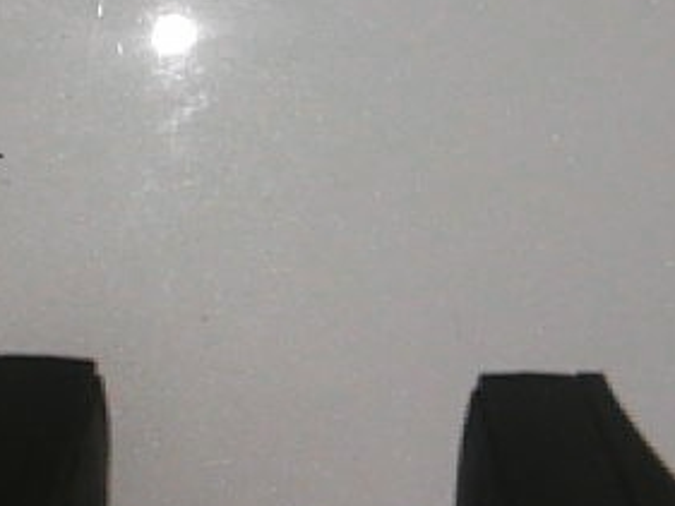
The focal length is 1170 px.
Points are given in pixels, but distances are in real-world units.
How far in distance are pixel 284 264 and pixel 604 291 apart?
7.6 cm

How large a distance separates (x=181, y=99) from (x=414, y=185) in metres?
0.063

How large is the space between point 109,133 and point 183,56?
28 mm

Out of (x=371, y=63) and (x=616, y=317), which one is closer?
(x=616, y=317)

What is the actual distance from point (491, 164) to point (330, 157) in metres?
0.040

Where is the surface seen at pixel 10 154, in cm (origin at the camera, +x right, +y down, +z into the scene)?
(-8.1, -2.4, 28.9)

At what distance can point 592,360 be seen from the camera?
27.6cm

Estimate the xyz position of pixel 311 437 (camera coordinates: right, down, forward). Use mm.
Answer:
(-6, 41, 268)

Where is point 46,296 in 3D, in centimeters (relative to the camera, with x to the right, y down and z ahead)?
(-6.9, 1.0, 27.7)

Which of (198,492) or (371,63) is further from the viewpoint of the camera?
(371,63)

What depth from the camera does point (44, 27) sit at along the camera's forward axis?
0.302 m

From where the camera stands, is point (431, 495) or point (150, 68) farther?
point (150, 68)

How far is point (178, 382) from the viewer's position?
0.891ft

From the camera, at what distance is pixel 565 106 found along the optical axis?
29.9 centimetres

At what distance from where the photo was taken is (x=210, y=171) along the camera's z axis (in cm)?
29.0

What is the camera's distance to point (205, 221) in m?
0.285

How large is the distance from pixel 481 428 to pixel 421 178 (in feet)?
0.610

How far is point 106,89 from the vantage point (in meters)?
0.296

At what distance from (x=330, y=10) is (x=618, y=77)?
7.6cm

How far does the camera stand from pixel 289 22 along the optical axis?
0.999 ft

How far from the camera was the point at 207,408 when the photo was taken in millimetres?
270
